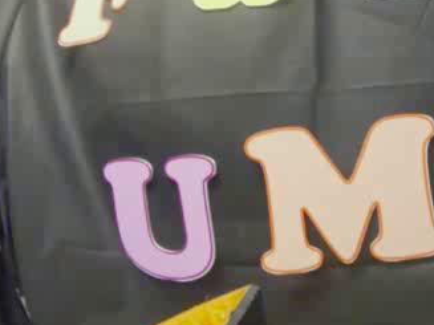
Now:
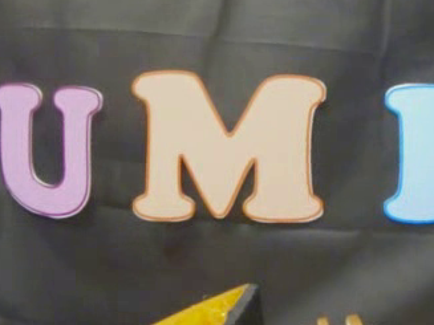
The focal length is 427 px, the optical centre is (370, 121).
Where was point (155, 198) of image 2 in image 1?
[283, 252]
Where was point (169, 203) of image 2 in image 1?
[297, 255]
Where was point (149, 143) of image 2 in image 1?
[269, 201]
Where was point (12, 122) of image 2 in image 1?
[126, 196]
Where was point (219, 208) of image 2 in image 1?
[347, 254]
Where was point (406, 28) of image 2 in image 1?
out of view
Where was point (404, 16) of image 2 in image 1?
out of view
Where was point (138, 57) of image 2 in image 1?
[245, 119]
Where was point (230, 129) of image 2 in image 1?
[347, 176]
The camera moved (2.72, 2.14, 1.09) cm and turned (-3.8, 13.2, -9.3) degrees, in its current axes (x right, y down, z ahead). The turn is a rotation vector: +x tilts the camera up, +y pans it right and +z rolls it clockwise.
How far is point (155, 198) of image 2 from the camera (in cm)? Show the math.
In image 1: (283, 252)
Lens distortion: too large to triangulate
Depth ≈ 70.7 cm
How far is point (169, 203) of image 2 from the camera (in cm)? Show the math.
In image 1: (297, 255)
Lens distortion: too large to triangulate
Depth ≈ 71.2 cm
